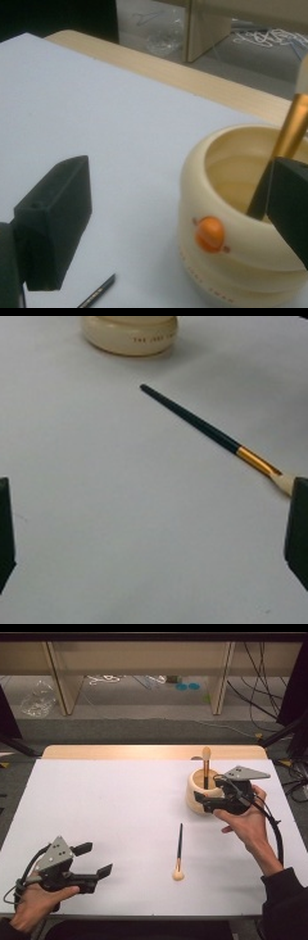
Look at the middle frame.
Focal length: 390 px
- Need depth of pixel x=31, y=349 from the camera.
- 37.0 cm
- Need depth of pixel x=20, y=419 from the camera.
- 28.3 cm
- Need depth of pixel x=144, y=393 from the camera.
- 33.7 cm
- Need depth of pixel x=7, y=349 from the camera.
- 36.3 cm
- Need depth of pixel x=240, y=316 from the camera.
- 51.5 cm
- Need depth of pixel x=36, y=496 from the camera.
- 22.9 cm
